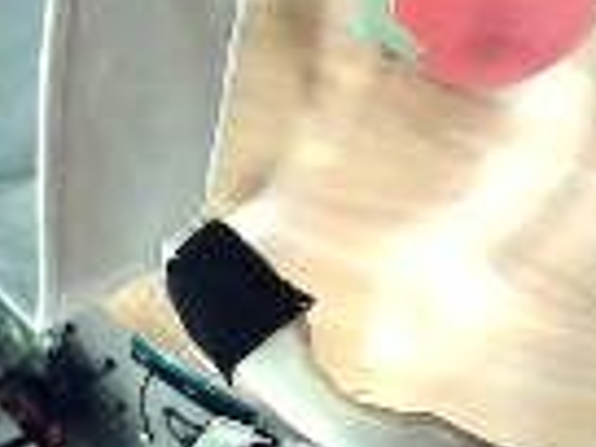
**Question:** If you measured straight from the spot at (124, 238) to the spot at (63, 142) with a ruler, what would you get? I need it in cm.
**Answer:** That's roughly 8.5 centimeters.

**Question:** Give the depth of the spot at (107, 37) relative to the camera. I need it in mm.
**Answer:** About 113 millimeters from the camera.

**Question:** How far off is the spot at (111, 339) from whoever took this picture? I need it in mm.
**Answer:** Close to 1700 millimeters.

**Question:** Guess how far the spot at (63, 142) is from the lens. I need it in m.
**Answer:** Around 0.115 meters.

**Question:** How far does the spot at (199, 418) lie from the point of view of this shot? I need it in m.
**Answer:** Approximately 1.627 meters.

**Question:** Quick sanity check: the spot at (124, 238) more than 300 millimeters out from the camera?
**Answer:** no

